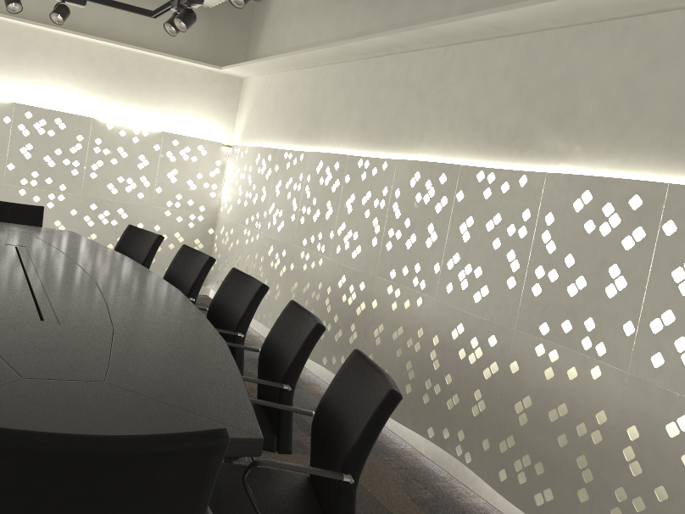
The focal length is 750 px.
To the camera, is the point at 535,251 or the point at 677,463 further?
the point at 535,251

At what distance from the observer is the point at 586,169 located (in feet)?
9.64

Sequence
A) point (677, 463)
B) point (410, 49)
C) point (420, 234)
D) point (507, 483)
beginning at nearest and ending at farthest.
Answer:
point (677, 463) → point (507, 483) → point (420, 234) → point (410, 49)

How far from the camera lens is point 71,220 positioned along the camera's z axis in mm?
6227

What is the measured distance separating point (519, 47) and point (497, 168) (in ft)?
1.83

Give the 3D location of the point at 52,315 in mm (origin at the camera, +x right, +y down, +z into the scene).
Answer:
(-903, 181, 2337)

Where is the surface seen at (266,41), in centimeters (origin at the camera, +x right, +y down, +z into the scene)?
(-65, -184, 638)

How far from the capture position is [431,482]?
10.9 feet

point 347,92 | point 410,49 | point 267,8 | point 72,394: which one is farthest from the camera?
point 267,8

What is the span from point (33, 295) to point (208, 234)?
4.16m

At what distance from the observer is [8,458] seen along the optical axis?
1137mm

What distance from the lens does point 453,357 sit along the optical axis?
342 centimetres

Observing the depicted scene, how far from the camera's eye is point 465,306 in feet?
11.0

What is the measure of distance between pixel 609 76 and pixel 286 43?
3539 mm

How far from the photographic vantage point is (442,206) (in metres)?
3.64

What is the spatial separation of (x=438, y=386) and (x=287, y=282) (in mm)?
1840

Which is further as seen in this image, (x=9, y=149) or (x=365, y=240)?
(x=9, y=149)

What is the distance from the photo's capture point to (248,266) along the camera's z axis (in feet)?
19.4

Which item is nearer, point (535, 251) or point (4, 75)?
point (535, 251)

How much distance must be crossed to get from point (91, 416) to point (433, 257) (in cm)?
238

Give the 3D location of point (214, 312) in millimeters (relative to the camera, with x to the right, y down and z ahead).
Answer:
(-580, 251, 3393)

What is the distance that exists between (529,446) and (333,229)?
211 cm

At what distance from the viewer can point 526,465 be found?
9.98ft
